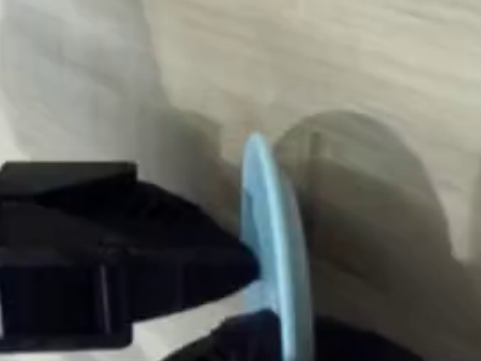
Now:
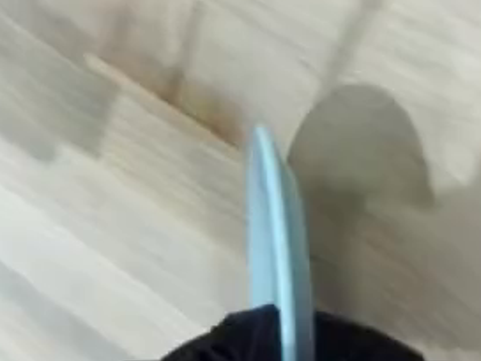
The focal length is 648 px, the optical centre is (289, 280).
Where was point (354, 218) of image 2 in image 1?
out of view
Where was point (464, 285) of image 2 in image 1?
out of view
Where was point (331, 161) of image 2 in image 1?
out of view
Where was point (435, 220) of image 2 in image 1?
out of view
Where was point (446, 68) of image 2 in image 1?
out of view
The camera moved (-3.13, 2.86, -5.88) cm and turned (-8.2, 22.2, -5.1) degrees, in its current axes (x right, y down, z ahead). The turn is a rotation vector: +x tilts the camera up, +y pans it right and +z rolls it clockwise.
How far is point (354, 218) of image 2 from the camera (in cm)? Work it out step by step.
Same point in image 1: out of view, so can't triangulate
Estimated depth ≈ 27.5 cm
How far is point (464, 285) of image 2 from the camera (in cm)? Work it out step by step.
Same point in image 1: out of view, so can't triangulate
Estimated depth ≈ 27.0 cm
